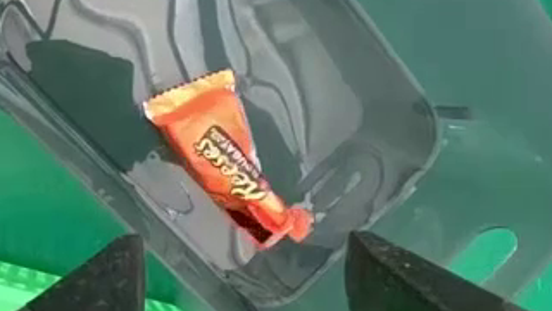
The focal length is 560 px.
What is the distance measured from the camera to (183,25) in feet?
0.735

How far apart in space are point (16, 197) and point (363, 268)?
0.161 meters

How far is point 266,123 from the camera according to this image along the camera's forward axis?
0.241 m

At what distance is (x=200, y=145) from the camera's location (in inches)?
8.34

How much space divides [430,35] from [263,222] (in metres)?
0.096

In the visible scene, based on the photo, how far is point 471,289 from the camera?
87 mm

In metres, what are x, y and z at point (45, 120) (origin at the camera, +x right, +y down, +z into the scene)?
(-0.090, -0.014, 0.208)

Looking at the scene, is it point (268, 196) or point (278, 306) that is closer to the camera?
point (268, 196)

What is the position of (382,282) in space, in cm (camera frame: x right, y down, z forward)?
(1.6, 2.0, 9.2)

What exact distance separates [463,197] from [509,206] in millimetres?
21

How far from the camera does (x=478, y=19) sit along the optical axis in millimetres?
199

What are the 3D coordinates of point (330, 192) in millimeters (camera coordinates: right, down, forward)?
(23, 17, 255)

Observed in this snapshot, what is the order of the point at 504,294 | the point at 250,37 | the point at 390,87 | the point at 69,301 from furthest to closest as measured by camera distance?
the point at 390,87 > the point at 250,37 > the point at 504,294 > the point at 69,301

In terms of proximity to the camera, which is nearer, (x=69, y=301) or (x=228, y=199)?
(x=69, y=301)

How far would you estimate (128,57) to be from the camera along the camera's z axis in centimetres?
21.8

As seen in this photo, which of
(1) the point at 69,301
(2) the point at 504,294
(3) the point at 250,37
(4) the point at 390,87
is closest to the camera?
(1) the point at 69,301

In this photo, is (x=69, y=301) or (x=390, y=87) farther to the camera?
(x=390, y=87)

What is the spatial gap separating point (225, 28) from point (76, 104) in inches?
2.66

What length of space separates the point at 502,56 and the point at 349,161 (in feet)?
0.253

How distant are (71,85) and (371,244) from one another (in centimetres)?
15.0

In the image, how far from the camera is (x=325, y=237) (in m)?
0.257

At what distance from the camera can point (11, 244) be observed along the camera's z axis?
0.692ft

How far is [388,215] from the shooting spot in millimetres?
263
